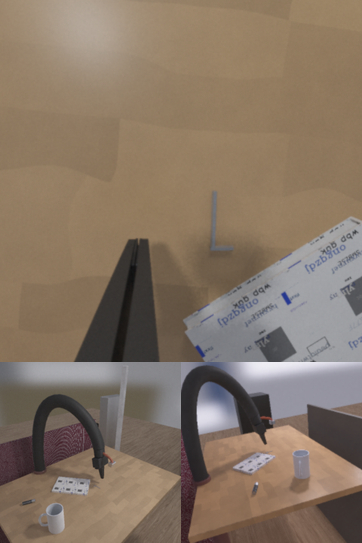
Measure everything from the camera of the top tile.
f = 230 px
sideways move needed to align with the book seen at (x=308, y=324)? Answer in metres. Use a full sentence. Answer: Lining my fingers up with the book seen at (x=308, y=324) takes a sideways move of 0.114 m right.
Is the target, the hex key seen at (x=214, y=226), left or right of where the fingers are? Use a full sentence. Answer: The hex key seen at (x=214, y=226) is positioned to the gripper's right.
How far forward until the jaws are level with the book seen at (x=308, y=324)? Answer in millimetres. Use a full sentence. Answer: The book seen at (x=308, y=324) lies ahead of the gripper tips, along the gripper axis, by 15 mm.
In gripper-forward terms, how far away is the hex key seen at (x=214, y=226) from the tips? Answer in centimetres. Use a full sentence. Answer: The along-axis distance from the fingertips to the hex key seen at (x=214, y=226) works out to 3.5 cm.
